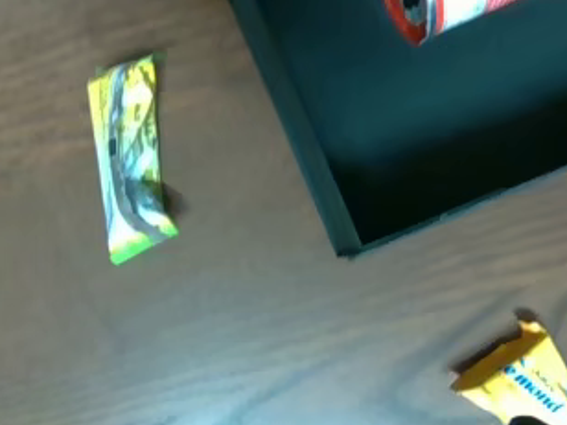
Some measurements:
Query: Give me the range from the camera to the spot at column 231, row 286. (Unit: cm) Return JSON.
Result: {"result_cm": 37.2}
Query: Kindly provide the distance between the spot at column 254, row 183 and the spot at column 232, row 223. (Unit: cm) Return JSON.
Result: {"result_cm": 2.9}
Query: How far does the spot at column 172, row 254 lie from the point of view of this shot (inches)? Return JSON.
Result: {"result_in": 14.7}
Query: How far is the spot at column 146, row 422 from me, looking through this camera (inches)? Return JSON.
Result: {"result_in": 14.4}
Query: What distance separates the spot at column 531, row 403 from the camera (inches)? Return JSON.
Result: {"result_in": 13.4}
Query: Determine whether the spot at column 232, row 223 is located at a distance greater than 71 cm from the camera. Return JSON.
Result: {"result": false}
